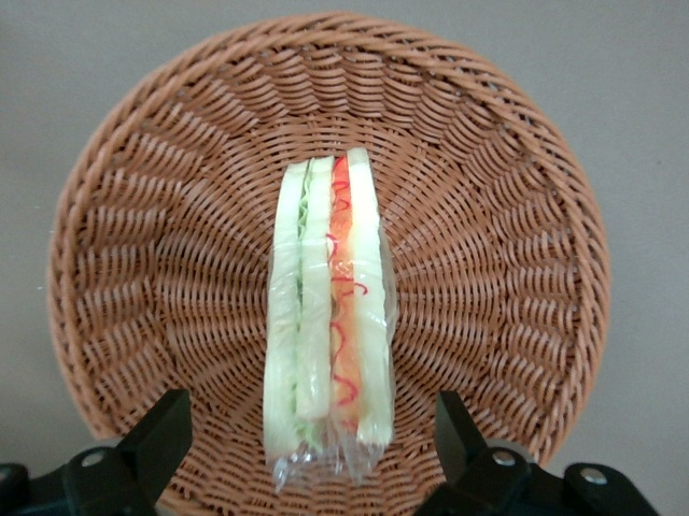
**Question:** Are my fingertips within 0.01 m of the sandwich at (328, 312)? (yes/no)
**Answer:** no

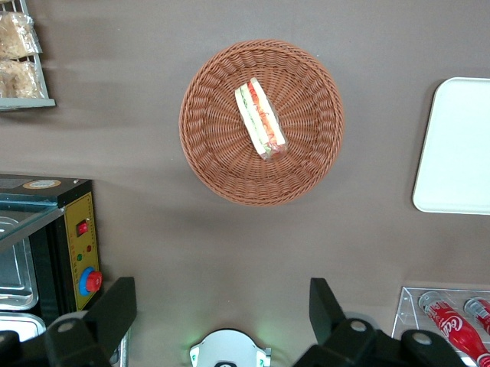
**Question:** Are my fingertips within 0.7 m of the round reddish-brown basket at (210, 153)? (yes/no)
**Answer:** yes

